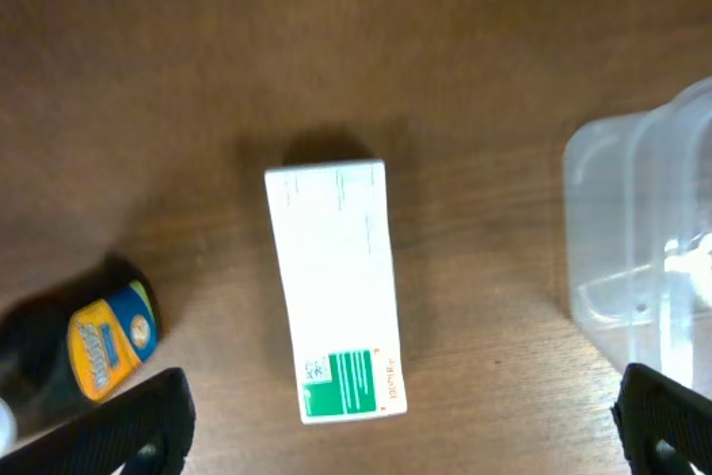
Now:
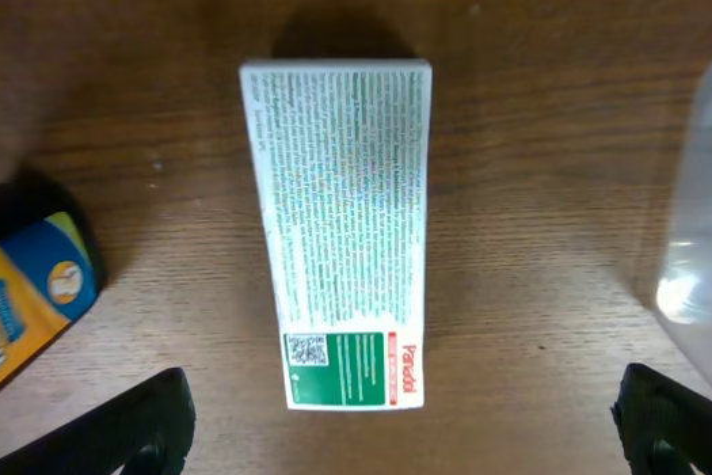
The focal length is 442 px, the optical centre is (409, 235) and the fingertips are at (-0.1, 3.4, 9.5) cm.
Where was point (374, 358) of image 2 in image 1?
[365, 371]
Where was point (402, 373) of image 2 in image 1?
[387, 382]
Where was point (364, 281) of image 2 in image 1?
[353, 311]
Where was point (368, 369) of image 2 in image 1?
[361, 381]
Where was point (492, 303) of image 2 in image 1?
[454, 328]
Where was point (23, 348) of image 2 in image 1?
[116, 374]
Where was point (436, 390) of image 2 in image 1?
[419, 405]
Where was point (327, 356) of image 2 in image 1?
[330, 372]
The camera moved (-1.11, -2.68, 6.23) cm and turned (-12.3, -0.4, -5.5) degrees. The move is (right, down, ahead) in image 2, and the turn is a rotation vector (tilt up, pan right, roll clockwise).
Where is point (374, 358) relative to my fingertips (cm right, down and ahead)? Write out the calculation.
Same point in image 1: (365, 371)
Lens distortion: small
With the camera's turn undone = (365, 371) rotated by (12.3, 0.4, 5.5) degrees = (362, 268)
Disparity in y = 268 - 358 = -90 px
Pixels from centre = 268 - 235 = 33 px
Depth = (focal length · move down - pixels from centre · move ahead) / disparity = (442 · (-2.68) - 33 · 6.23) / (-90) = (-1184.56 - 205.59) / (-90) = -1390.15 / (-90) = 15.4 cm
Right of the camera = (x - centre x) · depth / focal length = (374 - 409) · 15.4 / 442 = -1.2 cm
Down from the camera = (y - centre y) · depth / focal length = (358 - 235) · 15.4 / 442 = 4.3 cm
From the fingertips = (right, down, depth) - fingertips = (-1.2, 4.3, 15.4) - (-0.1, 3.4, 9.5) = (-1.1, 0.9, 5.9) cm
Would the fingertips close on that exact spot? no
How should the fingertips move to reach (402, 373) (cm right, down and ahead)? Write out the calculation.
Same point in image 1: (387, 382)
Lens distortion: small
With the camera's turn undone = (387, 382) rotated by (12.3, 0.4, 5.5) degrees = (382, 280)
Disparity in y = 280 - 373 = -93 px
Pixels from centre = 280 - 235 = 45 px
Depth = (focal length · move down - pixels from centre · move ahead) / disparity = (442 · (-2.68) - 45 · 6.23) / (-93) = (-1184.56 - 280.35) / (-93) = -1464.91 / (-93) = 15.8 cm
Right of the camera = (x - centre x) · depth / focal length = (402 - 409) · 15.8 / 442 = -0.3 cm
Down from the camera = (y - centre y) · depth / focal length = (373 - 235) · 15.8 / 442 = 4.9 cm
From the fingertips = (right, down, depth) - fingertips = (-0.3, 4.9, 15.8) - (-0.1, 3.4, 9.5) = (-0.2, 1.5, 6.3) cm
Would the fingertips close on that exact spot? no
